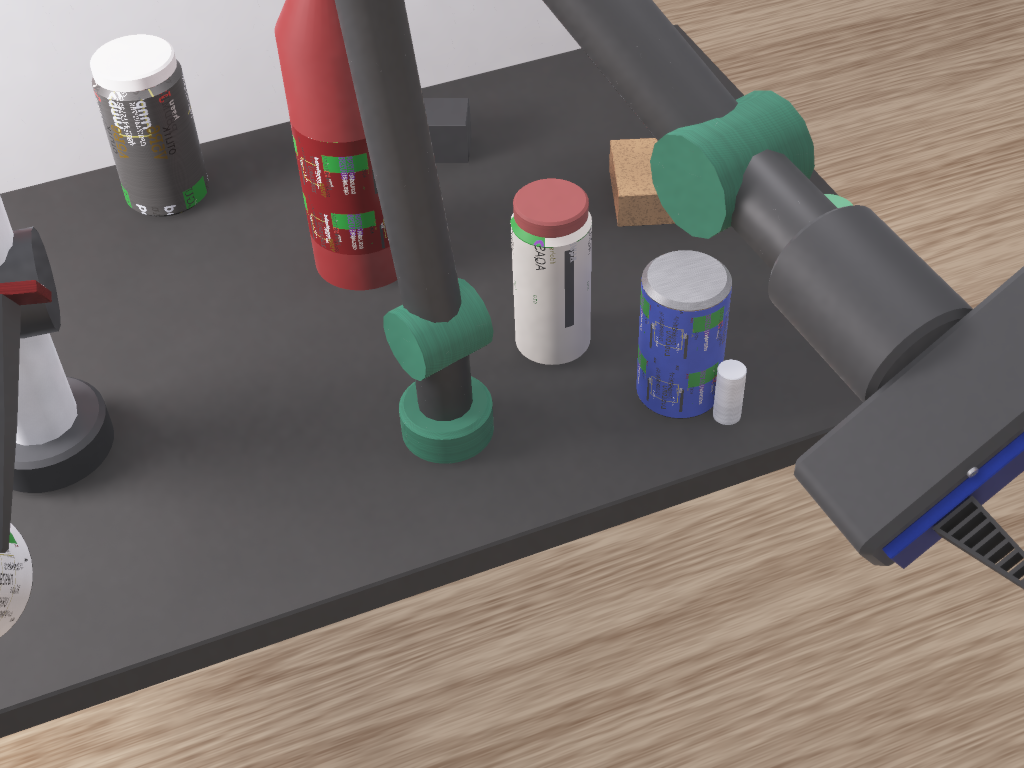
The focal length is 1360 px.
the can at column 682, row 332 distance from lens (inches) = 39
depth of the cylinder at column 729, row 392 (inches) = 41
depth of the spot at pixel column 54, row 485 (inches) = 40
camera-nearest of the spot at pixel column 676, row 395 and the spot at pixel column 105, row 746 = spot at pixel column 676, row 395
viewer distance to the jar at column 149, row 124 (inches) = 47
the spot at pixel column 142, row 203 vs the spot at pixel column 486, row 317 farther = spot at pixel column 142, row 203
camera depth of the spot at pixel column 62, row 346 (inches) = 45
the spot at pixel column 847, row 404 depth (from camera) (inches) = 42
